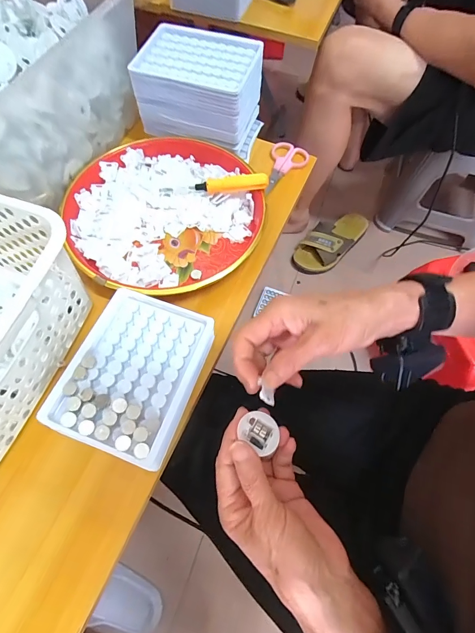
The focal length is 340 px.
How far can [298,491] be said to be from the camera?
10.71 inches

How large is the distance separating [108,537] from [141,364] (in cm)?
14.0

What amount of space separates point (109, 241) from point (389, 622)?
39.9 cm

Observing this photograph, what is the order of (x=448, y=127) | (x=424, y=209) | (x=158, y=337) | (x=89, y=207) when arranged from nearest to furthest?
1. (x=158, y=337)
2. (x=89, y=207)
3. (x=448, y=127)
4. (x=424, y=209)

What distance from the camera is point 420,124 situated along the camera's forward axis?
689mm

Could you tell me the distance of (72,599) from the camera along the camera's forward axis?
0.248 meters

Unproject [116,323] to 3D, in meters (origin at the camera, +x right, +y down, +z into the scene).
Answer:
(-0.109, 0.006, 0.304)

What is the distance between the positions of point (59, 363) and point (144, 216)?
0.185m

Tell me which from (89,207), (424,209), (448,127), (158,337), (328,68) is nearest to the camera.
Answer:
(158,337)

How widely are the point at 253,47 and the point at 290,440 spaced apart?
0.431 metres

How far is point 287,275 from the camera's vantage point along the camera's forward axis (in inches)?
37.19

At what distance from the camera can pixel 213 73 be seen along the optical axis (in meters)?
0.376

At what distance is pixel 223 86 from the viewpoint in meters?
0.365

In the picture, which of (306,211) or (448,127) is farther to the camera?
(306,211)

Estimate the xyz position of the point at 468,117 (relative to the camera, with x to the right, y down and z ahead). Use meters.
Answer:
(0.450, -0.388, 0.656)

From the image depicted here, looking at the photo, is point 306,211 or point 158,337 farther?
point 306,211

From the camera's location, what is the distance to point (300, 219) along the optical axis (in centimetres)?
97.7

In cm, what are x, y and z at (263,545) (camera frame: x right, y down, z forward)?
(1.7, 15.0, 22.1)

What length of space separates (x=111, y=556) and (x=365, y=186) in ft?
4.042

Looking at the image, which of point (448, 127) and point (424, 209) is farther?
point (424, 209)

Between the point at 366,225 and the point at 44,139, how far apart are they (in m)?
0.887

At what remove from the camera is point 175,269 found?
36.2cm

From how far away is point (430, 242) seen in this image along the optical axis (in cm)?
100.5
